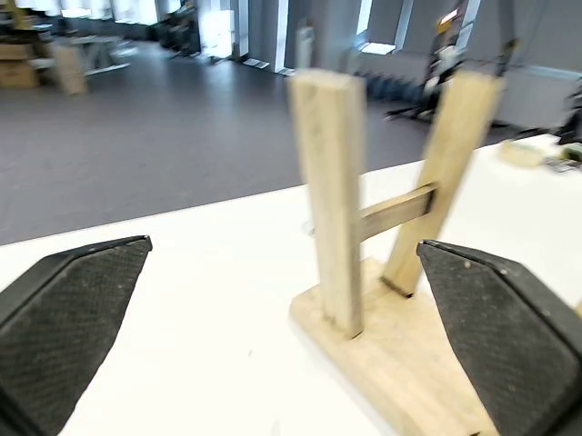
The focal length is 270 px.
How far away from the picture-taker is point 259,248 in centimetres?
38.4

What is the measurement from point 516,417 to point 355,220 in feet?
0.45

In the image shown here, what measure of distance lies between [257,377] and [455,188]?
23.6 cm

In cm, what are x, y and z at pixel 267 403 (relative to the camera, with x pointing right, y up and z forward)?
(-1.9, -13.8, 22.2)

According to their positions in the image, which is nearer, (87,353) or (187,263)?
(87,353)

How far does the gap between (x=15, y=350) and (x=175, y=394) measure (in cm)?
21.0

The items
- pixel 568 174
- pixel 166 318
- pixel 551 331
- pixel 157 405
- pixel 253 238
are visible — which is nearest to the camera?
pixel 551 331

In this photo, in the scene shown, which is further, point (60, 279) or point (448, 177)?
point (448, 177)

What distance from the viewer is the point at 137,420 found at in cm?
20.7

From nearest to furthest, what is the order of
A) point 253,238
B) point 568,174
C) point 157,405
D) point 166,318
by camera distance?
point 157,405
point 166,318
point 253,238
point 568,174

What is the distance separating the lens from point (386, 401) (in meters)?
0.21

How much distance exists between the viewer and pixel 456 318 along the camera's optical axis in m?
0.08

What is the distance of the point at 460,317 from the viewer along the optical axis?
7.4 centimetres

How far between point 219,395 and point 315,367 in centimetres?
8.5

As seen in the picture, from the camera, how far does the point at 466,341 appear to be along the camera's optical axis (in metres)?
0.07

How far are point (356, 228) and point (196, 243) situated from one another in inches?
10.20

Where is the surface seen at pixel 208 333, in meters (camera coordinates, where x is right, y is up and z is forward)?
(-0.080, -0.099, 0.269)

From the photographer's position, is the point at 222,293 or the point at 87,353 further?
the point at 222,293

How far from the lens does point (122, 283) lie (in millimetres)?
82

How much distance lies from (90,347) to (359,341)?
227 mm

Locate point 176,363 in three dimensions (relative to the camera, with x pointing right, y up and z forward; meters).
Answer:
(-0.100, -0.116, 0.243)

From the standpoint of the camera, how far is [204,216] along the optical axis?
1.411 feet

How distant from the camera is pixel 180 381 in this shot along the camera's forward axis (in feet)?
0.76
